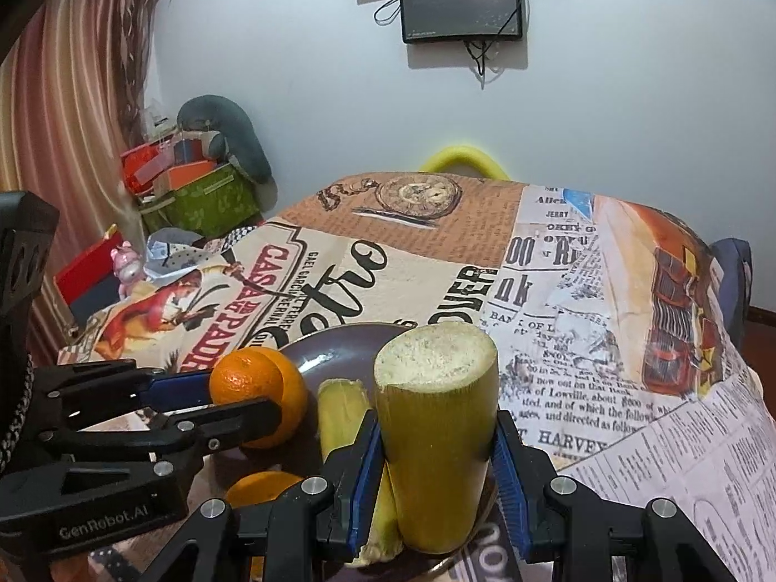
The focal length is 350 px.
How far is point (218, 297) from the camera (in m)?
0.339
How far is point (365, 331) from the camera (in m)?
0.257
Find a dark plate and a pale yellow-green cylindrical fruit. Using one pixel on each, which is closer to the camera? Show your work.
Dark plate: at (344, 352), depth ≈ 25.2 cm
Pale yellow-green cylindrical fruit: at (436, 382), depth ≈ 8.9 cm
Compare the depths: 8.9 < 25.2
Closer: pale yellow-green cylindrical fruit
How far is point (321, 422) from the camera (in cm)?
18.8
